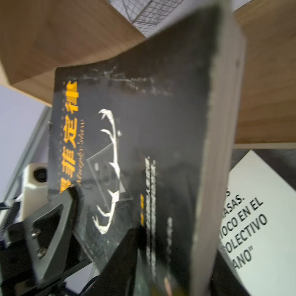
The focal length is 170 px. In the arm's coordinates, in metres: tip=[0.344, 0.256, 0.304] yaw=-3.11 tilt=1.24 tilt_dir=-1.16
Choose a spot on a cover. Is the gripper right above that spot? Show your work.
Cover: pixel (144, 128)
Where the gripper would land: (164, 237)
Gap right in the picture ≈ 0.026 m (as if seen from straight overhead; perspective puts the point's pixel left of the landing spot)
Gap up in the picture ≈ 0.038 m
Picture right, in the arm's axes = (cos(yaw), sin(yaw)) = (cos(-3.11), sin(-3.11)) = (-1.000, -0.032)
Picture up, in the arm's axes = (-sin(yaw), cos(yaw)) = (0.032, -1.000)
Move = gap right × picture right + gap up × picture up = 0.026 × (-1.000, -0.032) + 0.038 × (0.032, -1.000) = (-0.025, -0.039) m
New position = tip + move = (0.344, 0.256) + (-0.025, -0.039) = (0.319, 0.217) m
Distance to move = √((-0.025)² + (-0.039)²) = 0.046 m
Lined up (within 0.02 m)? 0.046 ≥ 0.02, so no
